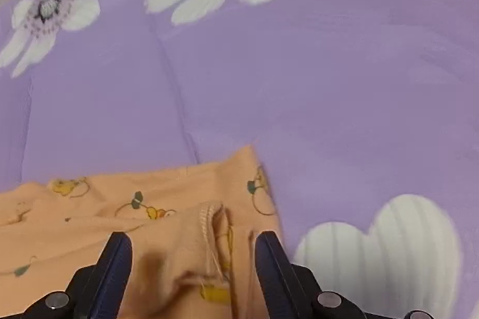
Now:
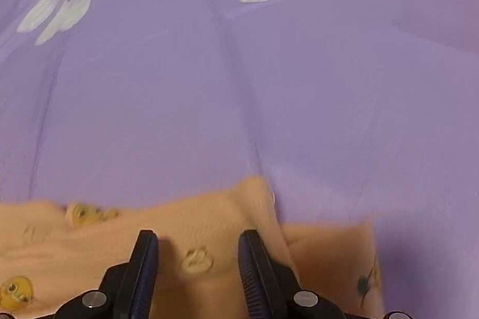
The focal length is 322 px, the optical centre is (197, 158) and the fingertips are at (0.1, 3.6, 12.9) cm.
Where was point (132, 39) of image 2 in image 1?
[91, 65]
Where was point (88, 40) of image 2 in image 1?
[54, 69]
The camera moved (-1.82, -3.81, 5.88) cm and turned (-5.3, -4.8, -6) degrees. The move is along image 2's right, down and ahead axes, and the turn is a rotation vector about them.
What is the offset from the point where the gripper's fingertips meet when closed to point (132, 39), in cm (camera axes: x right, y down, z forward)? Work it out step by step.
In image 1: (91, 65)
Lens distortion: too large to triangulate
Estimated depth ≈ 26.8 cm
Right of the camera ≈ -5.8 cm
Down from the camera ≈ -10.6 cm
Offset = (right, down, depth) - fingertips = (-5.8, -10.6, 26.8) - (0.1, 3.6, 12.9) = (-5.9, -14.2, 13.9) cm
Is that point where the fingertips would close? no
